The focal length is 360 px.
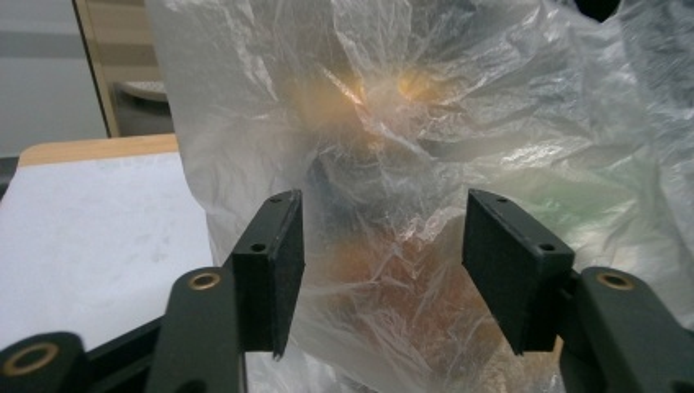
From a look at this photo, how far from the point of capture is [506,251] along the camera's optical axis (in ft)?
0.271

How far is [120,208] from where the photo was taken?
0.357 meters

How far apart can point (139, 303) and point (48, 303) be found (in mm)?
63

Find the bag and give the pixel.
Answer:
[410, 123]

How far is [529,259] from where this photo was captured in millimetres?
74

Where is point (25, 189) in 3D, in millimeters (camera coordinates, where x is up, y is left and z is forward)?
(8, 326, 357)

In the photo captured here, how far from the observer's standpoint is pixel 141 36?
1204mm

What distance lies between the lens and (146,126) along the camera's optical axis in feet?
5.250

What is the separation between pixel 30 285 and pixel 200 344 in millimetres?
321

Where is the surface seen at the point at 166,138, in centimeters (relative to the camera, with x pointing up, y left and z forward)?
(8.4, 26.1, 50.9)

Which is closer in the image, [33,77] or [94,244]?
[94,244]

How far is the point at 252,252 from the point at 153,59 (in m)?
1.461

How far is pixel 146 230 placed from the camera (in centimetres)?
34.0

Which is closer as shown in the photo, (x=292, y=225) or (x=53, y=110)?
(x=292, y=225)

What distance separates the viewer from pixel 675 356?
0.162 feet

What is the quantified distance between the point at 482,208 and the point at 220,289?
0.068 meters

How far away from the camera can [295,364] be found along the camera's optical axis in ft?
0.818

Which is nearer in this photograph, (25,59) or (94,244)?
(94,244)
